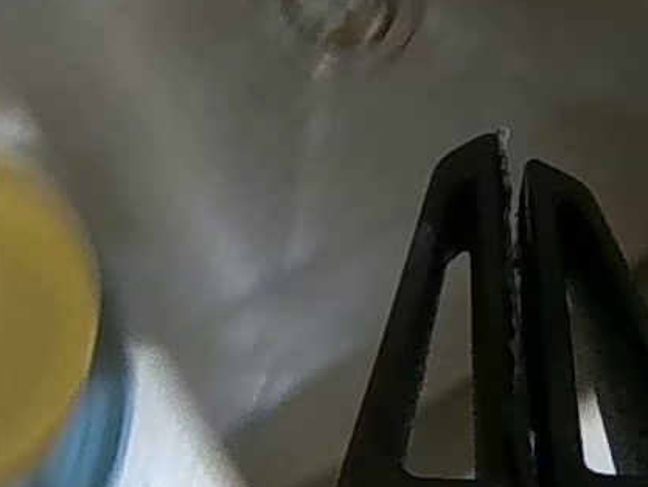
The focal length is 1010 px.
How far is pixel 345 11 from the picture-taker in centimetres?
68.4

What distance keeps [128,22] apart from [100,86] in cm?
4.7

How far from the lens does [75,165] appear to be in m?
0.615

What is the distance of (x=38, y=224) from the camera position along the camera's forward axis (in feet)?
1.054

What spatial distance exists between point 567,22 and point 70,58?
35.1 centimetres

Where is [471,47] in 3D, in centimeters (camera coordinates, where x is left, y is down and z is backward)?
(-10.4, -13.8, -70.2)

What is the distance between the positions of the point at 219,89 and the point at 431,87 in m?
0.145

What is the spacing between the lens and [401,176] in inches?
26.24

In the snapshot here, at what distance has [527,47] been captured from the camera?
0.713 metres

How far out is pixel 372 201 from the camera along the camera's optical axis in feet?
2.158

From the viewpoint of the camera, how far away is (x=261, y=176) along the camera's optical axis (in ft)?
2.112

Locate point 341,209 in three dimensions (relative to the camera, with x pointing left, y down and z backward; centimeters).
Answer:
(-1.2, -2.2, -65.1)

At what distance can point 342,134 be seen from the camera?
664 mm

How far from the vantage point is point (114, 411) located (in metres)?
0.345

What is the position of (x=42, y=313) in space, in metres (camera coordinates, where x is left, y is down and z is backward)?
(0.086, 0.021, -0.320)
